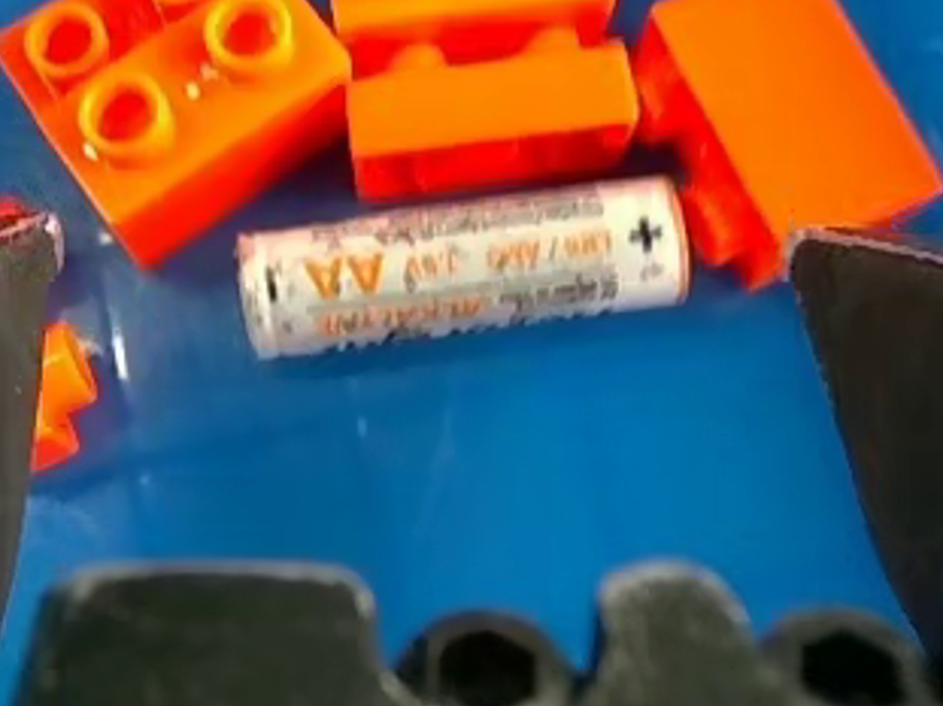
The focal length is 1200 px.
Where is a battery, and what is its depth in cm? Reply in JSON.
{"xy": [459, 268], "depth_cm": 12.5}
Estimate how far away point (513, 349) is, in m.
0.134
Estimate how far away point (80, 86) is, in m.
0.134
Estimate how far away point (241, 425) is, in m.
0.132
